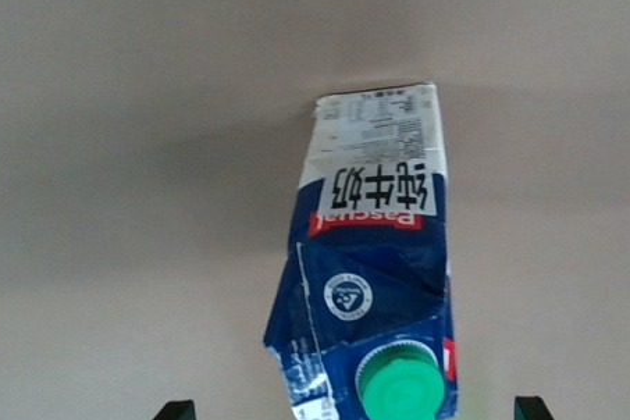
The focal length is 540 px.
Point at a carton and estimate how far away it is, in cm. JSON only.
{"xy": [369, 278], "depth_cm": 20.1}
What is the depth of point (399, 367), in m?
0.190
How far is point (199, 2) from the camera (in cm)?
30.7
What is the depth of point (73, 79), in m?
0.332
